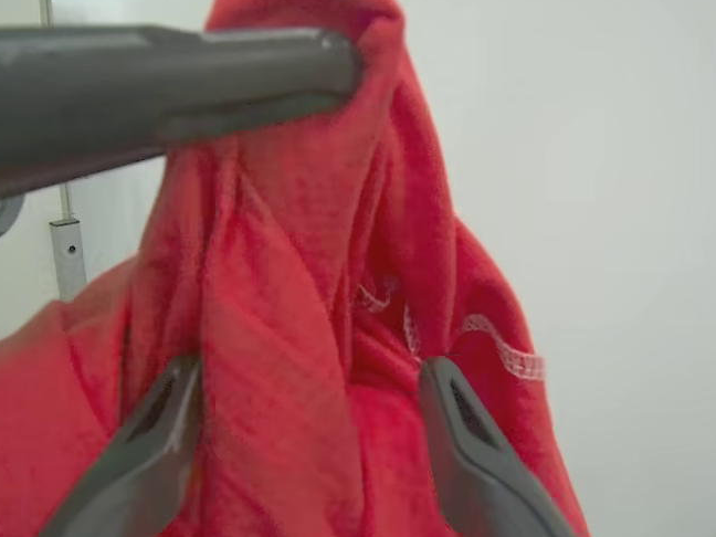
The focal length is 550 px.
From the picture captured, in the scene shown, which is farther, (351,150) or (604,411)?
(604,411)

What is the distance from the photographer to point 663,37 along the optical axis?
50.5 centimetres

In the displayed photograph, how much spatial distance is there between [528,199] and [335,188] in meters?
0.54

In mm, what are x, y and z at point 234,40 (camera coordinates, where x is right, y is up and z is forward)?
(-17, 30, 75)

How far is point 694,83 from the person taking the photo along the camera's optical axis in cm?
49.8

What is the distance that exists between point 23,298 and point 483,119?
71.3cm

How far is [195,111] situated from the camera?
73mm

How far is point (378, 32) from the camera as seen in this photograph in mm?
86

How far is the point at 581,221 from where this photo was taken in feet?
1.87

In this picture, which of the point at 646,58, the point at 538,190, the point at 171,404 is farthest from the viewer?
the point at 538,190

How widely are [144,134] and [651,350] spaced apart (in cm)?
59.2

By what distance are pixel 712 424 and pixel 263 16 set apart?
609mm

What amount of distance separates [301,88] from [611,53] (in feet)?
1.76

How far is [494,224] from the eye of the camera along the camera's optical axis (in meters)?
0.62

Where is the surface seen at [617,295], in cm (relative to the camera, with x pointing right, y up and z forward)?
(26.2, -2.8, 56.3)

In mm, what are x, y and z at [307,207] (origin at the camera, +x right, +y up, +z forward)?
(-9, 11, 95)

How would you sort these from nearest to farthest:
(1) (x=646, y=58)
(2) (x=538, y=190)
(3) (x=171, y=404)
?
1. (3) (x=171, y=404)
2. (1) (x=646, y=58)
3. (2) (x=538, y=190)

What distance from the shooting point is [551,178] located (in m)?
0.58

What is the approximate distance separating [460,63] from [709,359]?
39.2 centimetres

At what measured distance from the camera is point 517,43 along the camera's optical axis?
57.4 cm

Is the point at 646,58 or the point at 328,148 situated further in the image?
the point at 646,58

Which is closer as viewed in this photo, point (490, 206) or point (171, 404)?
point (171, 404)

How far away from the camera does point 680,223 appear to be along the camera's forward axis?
52.2 cm
